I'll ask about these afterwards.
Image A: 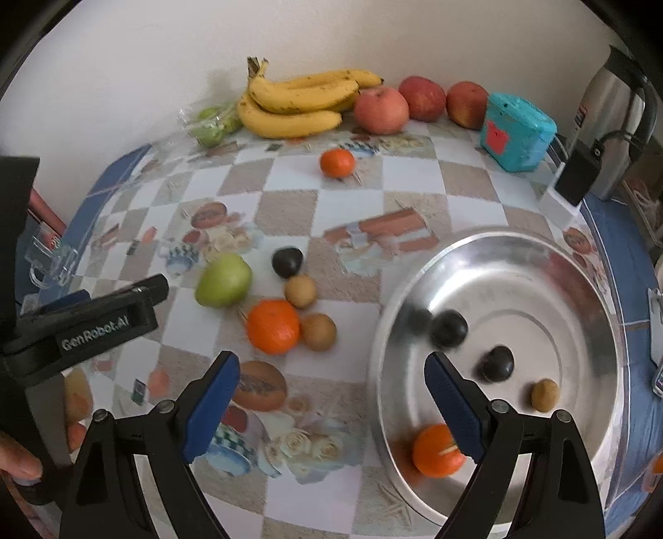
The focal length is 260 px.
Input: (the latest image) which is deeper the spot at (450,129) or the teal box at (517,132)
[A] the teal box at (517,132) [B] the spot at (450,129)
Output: B
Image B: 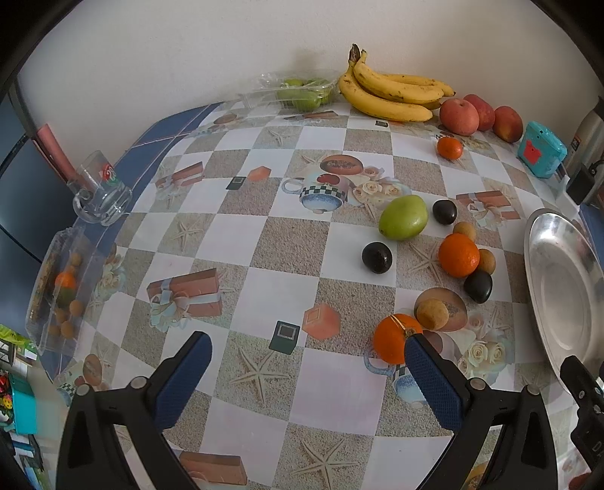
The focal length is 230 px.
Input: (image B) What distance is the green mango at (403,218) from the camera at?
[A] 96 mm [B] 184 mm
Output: B
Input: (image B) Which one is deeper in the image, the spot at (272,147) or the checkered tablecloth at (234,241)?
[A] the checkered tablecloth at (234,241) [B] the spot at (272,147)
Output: B
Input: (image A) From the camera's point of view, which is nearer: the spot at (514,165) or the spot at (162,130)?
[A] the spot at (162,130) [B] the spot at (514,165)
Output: B
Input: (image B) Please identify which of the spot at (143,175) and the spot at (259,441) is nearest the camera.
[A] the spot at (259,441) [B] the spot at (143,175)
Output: A
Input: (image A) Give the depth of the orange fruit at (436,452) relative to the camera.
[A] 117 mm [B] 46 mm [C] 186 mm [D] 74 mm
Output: A
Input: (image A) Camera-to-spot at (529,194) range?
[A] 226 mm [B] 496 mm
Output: A
